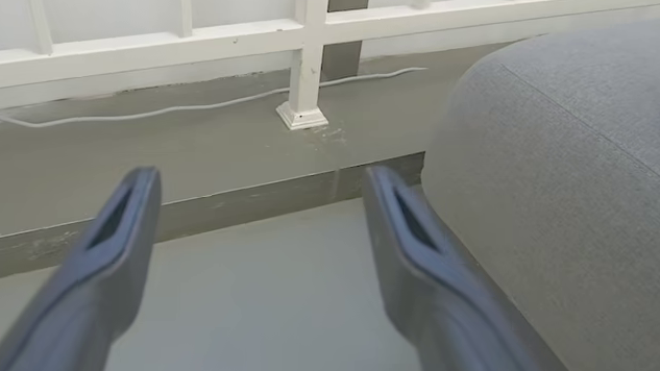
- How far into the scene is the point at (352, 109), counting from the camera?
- 941 millimetres
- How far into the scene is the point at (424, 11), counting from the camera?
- 858 millimetres
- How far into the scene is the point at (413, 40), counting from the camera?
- 1137 millimetres
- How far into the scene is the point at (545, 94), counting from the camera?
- 555 millimetres
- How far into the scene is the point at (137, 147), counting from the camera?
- 784 millimetres
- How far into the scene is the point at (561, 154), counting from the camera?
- 524 millimetres
